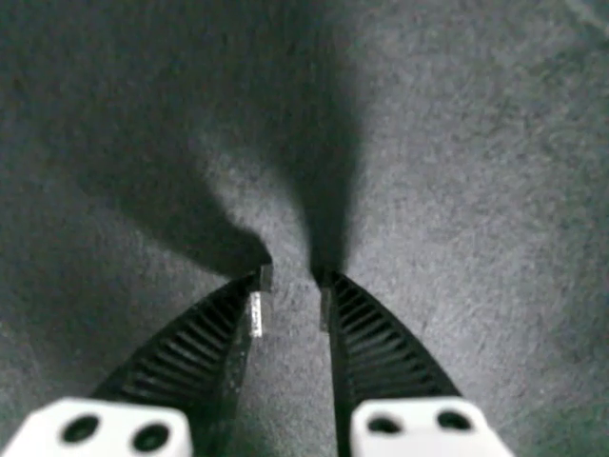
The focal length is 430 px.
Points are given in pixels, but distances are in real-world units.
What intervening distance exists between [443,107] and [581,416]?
12.2 cm

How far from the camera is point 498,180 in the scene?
10.4 centimetres

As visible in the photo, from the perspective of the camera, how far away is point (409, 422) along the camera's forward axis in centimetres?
7.3

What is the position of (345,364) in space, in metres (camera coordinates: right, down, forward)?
(0.010, 0.029, 0.088)

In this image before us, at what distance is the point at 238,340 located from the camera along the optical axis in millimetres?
101

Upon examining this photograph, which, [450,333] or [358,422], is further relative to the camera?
[450,333]

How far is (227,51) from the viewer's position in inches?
3.57

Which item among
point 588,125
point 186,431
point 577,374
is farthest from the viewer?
point 577,374

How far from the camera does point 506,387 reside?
139 mm

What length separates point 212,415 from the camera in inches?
3.11

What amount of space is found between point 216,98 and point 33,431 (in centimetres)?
7.1

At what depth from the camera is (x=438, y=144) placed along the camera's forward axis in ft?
0.328

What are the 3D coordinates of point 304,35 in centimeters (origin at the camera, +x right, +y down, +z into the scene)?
(0.2, -3.8, 8.9)

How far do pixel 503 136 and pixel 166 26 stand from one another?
0.077m

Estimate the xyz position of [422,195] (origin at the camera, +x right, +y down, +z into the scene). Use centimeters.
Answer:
(3.1, -0.7, 10.6)

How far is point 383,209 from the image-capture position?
0.356ft

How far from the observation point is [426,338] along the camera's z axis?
0.130 meters

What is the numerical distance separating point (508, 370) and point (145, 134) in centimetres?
12.6

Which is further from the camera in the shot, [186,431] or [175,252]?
[175,252]

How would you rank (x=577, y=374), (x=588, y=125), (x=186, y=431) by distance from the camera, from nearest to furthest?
(x=186, y=431) → (x=588, y=125) → (x=577, y=374)

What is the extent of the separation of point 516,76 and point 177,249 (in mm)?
90
